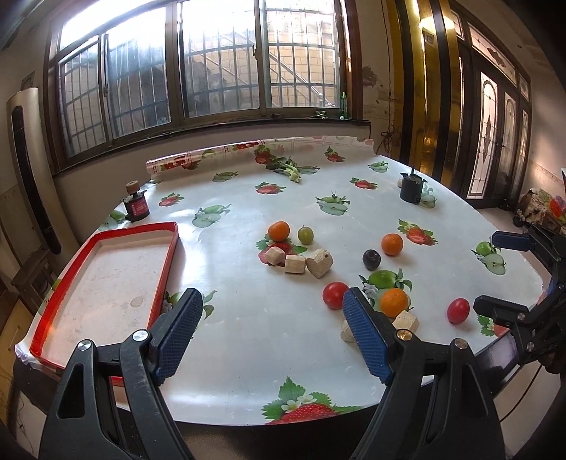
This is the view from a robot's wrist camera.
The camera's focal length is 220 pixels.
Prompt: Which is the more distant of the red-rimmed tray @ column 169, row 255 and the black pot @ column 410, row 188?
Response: black pot

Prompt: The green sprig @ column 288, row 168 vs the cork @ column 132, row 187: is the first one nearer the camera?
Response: No

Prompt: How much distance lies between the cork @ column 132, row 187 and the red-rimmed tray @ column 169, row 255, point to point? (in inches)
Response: 10.0

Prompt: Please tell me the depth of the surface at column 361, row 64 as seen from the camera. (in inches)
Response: 43.2

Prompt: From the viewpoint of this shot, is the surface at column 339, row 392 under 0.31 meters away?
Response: Yes

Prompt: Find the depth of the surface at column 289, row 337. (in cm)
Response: 21.0

